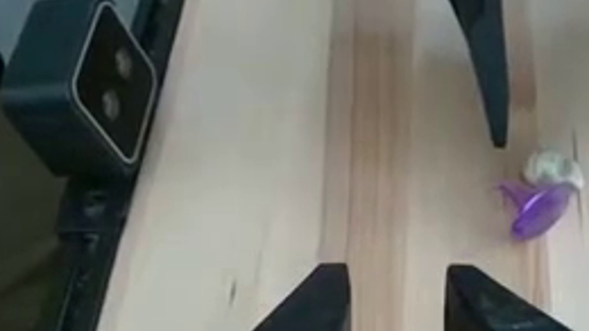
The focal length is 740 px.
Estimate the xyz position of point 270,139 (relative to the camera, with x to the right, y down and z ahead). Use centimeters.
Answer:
(-0.8, -0.9, 26.6)

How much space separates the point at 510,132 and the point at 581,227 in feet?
0.138

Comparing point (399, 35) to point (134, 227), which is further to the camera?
point (399, 35)

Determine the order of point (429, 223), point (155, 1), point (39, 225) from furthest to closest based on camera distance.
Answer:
1. point (39, 225)
2. point (155, 1)
3. point (429, 223)

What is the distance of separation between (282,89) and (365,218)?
65 millimetres

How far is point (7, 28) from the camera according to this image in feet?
5.288

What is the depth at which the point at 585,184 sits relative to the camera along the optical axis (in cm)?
23.4

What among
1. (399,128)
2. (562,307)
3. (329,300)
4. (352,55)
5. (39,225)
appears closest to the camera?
(329,300)

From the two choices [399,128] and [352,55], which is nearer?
[399,128]

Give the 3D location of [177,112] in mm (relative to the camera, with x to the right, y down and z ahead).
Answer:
(-43, -20, 281)

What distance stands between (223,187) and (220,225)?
15mm

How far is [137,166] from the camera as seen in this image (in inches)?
10.37

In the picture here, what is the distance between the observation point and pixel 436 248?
0.231m

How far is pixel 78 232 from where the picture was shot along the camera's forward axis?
25.6cm

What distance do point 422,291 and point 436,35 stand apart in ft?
0.349

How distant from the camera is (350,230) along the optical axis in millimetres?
240

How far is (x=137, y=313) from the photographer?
23.6 centimetres

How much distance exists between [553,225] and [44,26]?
0.173 m

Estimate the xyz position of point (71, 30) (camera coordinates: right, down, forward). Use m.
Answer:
(-0.069, -0.042, 0.236)

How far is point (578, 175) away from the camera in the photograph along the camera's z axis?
236 millimetres

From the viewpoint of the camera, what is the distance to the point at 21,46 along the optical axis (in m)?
0.236

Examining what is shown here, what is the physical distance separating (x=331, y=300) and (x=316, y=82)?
19.3cm

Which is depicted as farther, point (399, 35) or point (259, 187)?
point (399, 35)
